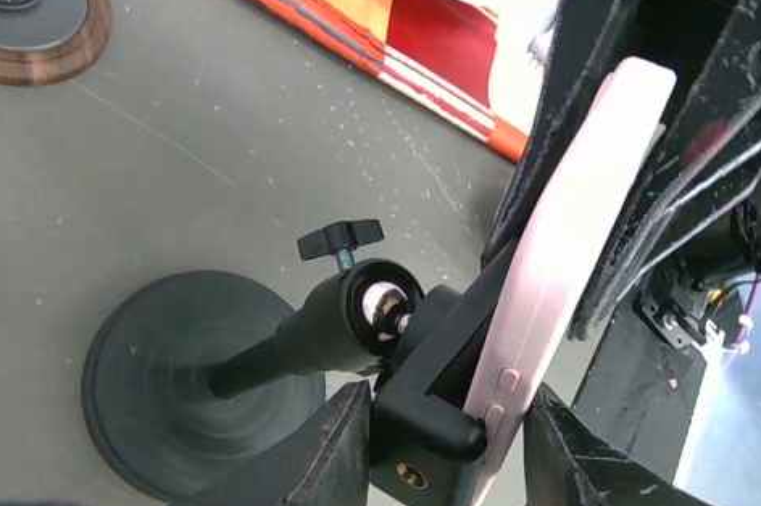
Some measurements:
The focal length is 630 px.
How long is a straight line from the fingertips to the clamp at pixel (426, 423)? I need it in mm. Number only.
26
